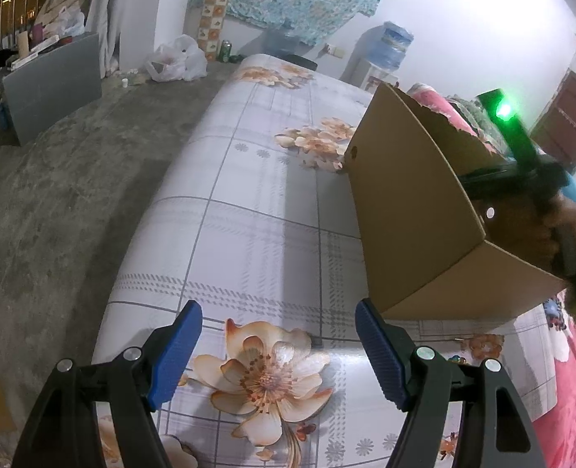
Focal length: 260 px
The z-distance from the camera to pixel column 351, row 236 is 23 cm.
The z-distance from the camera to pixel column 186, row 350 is 9 cm.
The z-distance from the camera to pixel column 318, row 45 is 161 cm.
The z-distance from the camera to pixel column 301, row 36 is 152 cm.
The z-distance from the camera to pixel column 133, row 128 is 89 cm.
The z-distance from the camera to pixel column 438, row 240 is 14 cm.
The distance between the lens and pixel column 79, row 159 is 72 cm.
